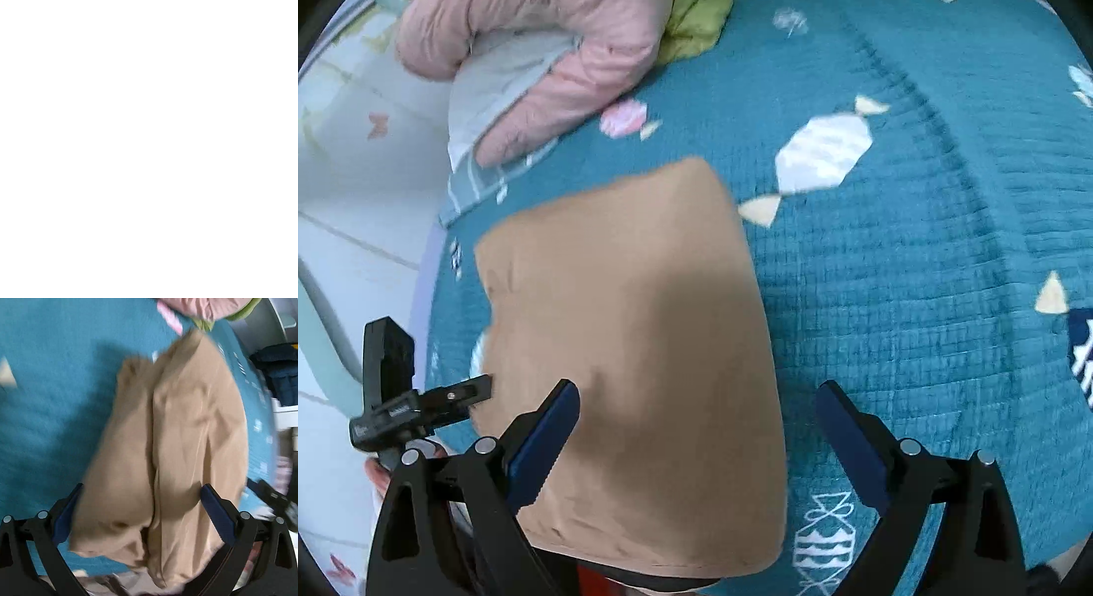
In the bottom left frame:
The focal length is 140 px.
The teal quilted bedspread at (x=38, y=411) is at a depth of 10.4 cm.
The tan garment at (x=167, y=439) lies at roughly 9.8 cm from the camera.
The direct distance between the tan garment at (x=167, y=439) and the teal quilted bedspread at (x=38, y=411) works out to 11.9 cm.
